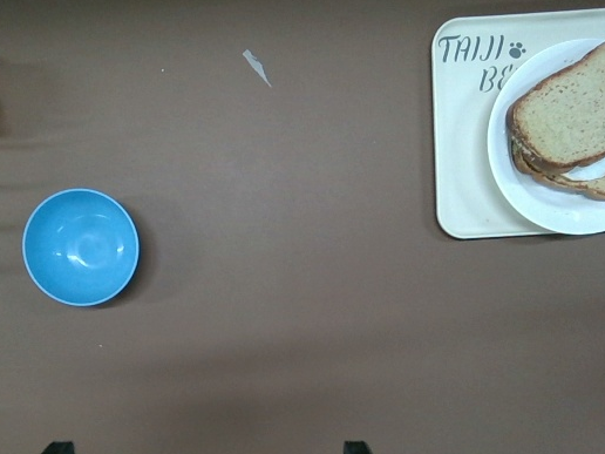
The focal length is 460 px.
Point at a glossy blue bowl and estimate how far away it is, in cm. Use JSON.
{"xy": [80, 239], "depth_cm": 56.0}
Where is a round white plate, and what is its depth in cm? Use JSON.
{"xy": [557, 210], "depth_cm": 54.8}
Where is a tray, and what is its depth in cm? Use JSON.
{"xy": [476, 51], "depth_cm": 55.2}
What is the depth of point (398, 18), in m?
0.551
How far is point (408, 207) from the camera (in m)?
0.561
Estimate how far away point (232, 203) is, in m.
0.563
